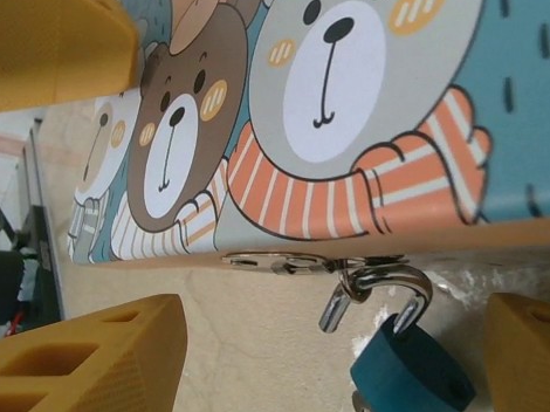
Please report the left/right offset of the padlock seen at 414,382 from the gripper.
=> right: 0.6in
